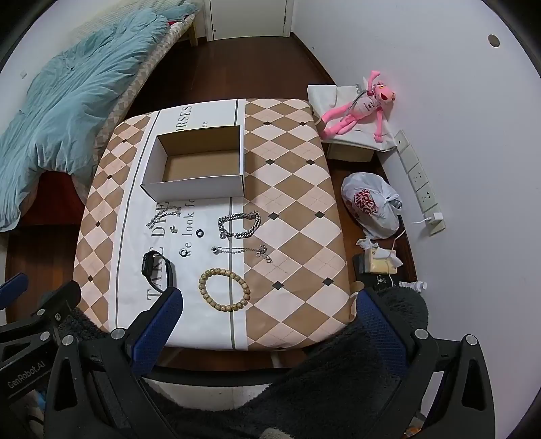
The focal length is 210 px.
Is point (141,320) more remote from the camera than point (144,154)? No
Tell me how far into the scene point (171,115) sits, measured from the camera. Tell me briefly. 452 millimeters.
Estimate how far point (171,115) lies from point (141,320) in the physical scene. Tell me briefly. approx 550 millimeters
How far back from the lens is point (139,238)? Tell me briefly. 339 millimeters from the camera.
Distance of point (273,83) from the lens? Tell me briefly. Estimated at 1196 millimeters.
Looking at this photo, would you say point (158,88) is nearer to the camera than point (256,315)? No
